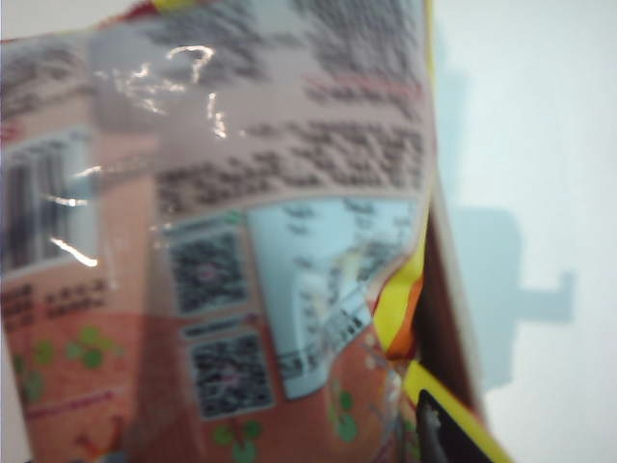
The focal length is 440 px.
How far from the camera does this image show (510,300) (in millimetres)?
169

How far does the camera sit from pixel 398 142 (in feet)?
0.289

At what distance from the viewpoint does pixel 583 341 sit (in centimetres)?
16.6

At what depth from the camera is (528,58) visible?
16.8 cm

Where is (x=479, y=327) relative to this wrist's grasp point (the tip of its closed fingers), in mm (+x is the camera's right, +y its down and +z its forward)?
(73, 1, 75)

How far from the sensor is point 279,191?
0.074m

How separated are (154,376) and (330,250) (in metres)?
0.035

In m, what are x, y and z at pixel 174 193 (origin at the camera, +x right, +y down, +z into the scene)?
(-0.023, -0.006, 0.074)

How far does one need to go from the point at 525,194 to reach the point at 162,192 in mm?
142

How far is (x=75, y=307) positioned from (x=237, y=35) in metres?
0.056

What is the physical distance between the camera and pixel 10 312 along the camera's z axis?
0.248ft

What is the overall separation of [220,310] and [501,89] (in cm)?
14.8

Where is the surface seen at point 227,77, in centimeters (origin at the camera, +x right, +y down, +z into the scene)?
(-1.6, -2.8, 8.0)

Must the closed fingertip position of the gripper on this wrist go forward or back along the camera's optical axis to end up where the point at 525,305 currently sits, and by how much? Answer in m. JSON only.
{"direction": "forward", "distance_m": 0.073}

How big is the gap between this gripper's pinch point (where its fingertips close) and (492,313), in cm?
10.8

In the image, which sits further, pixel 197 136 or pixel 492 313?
pixel 492 313

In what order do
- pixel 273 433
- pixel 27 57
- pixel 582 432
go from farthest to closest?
pixel 582 432
pixel 27 57
pixel 273 433

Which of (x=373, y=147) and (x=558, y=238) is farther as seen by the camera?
(x=558, y=238)

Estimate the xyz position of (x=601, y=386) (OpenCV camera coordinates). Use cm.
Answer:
(10.8, 5.9, 16.5)

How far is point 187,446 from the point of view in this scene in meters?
0.069

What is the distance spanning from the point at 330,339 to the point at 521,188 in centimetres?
12.6

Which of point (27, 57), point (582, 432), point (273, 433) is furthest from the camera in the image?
point (582, 432)

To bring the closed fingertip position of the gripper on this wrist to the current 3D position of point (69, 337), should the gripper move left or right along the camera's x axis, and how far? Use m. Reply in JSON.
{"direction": "left", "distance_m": 0.031}

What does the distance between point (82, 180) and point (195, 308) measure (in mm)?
30

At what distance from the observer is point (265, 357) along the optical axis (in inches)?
2.75

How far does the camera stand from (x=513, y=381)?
0.556 ft

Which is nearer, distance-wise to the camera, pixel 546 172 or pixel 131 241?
pixel 131 241
